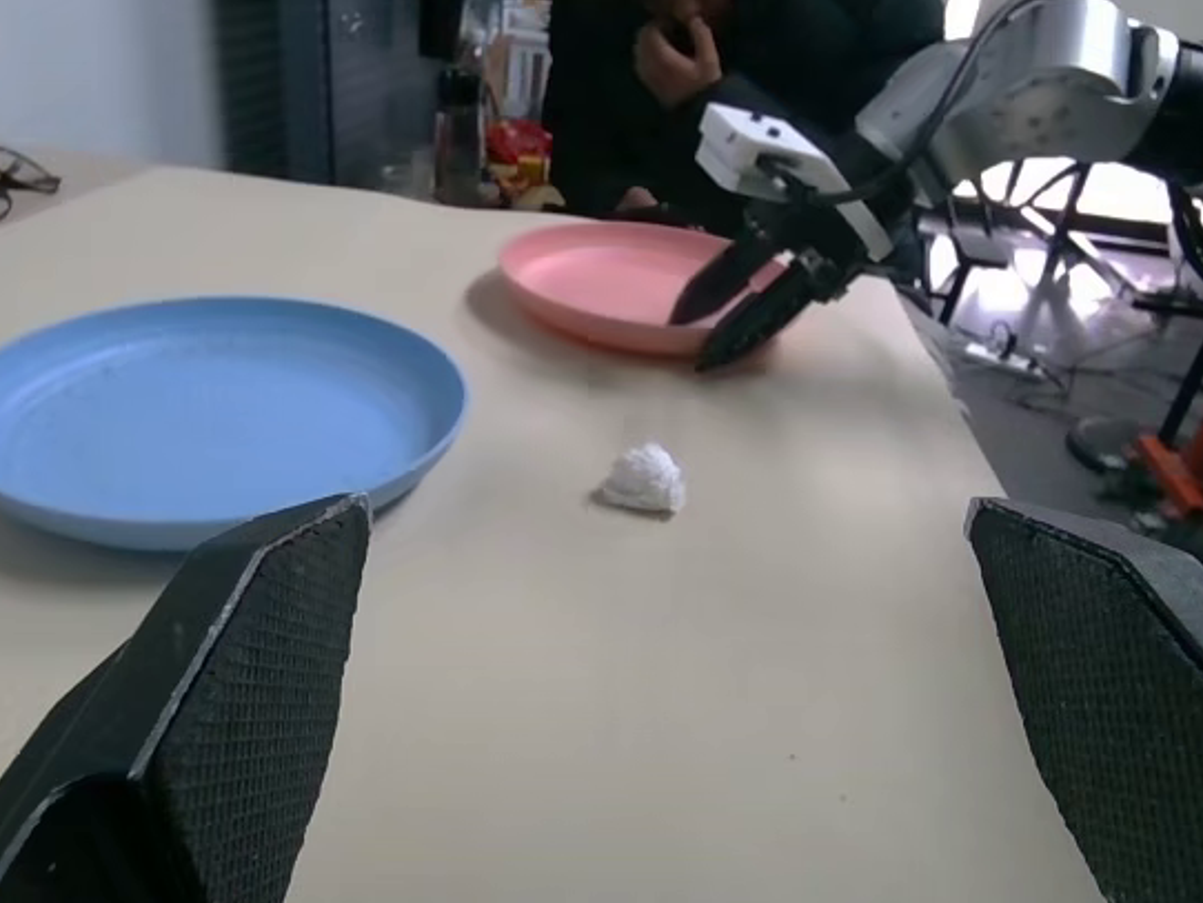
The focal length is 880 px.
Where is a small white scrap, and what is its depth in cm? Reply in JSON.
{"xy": [644, 480], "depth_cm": 34.1}
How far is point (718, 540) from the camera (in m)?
0.332
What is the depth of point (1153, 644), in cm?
6.9
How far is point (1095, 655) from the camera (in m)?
0.077
